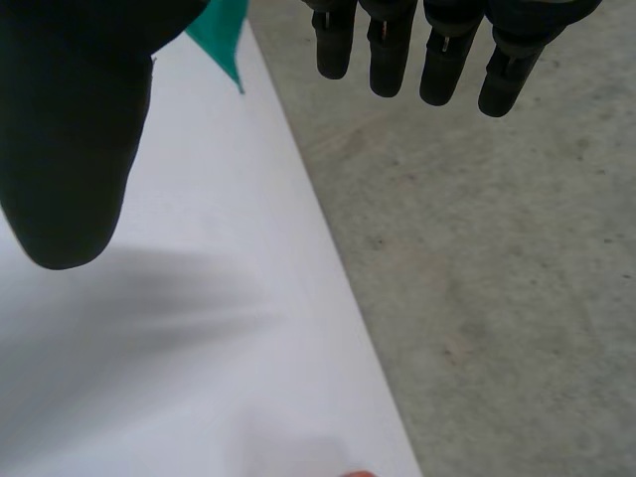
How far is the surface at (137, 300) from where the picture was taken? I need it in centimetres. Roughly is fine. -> Roughly 26 centimetres.
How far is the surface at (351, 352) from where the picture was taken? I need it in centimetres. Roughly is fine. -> Roughly 55 centimetres.
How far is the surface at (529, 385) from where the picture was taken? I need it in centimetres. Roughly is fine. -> Roughly 55 centimetres.
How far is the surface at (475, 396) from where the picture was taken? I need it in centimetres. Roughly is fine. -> Roughly 58 centimetres.
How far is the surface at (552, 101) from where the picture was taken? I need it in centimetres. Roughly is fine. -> Roughly 57 centimetres.
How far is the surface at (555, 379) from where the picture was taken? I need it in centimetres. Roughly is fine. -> Roughly 54 centimetres.
